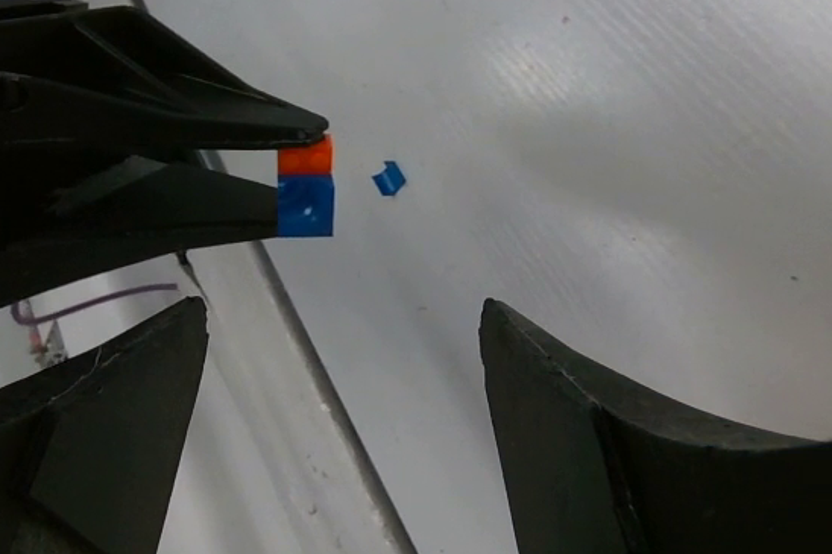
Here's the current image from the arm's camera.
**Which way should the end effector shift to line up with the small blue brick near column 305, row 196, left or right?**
left

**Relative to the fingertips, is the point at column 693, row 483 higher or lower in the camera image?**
lower

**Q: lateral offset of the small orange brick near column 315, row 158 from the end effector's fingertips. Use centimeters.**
0.8 cm to the left

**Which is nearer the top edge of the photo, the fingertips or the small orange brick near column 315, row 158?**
the small orange brick near column 315, row 158

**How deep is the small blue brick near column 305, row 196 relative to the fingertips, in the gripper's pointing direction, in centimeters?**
about 3.5 cm

